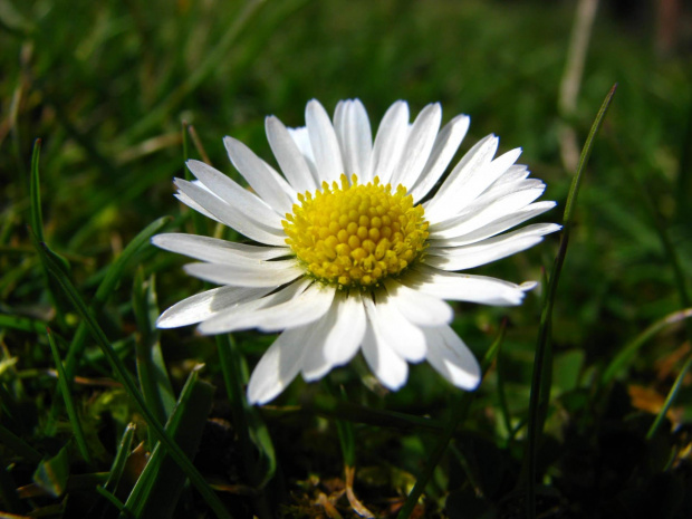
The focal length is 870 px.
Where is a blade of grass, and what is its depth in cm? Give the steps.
Location: (109, 288)
Edge pixels: (65, 372), (163, 217)
Apparent size = √((163 - 65)² + (372 - 217)²) = 183 px
Physical size ≈ 1.1 cm
Depth = focal length × physical size / apparent size = 870 × 1.1 / 183 = 5.2 cm
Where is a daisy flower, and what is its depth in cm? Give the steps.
Location: (357, 243)
Edge pixels: (160, 317), (551, 203)
Apparent size = √((551 - 160)² + (317 - 203)²) = 407 px
Physical size ≈ 2.4 cm
Depth = focal length × physical size / apparent size = 870 × 2.4 / 407 = 5.1 cm
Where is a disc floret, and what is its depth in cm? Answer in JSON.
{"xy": [356, 232], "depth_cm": 5.2}
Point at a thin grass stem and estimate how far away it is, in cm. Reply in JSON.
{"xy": [69, 402], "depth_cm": 4.7}
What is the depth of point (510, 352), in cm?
6.4
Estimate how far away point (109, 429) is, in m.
0.05
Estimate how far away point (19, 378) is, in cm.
5.2
